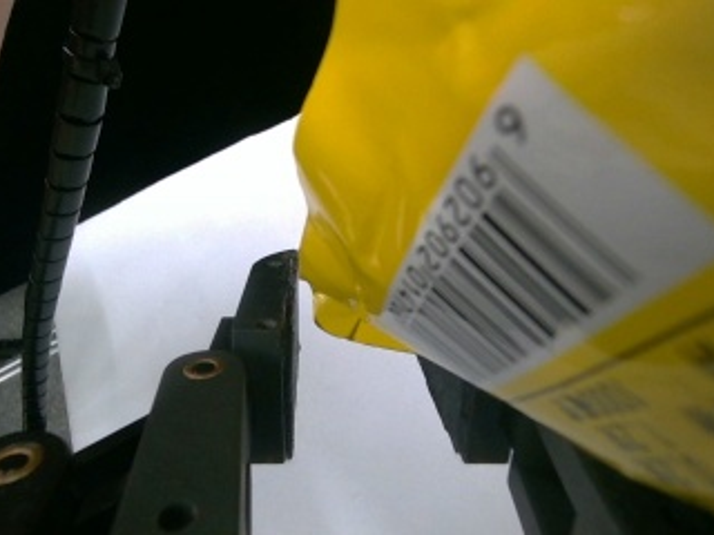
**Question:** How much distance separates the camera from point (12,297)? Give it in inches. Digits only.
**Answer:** 48

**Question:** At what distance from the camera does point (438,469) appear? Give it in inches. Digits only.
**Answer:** 8

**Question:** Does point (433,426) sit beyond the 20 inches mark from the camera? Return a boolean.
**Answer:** False

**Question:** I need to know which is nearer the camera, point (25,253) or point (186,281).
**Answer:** point (186,281)

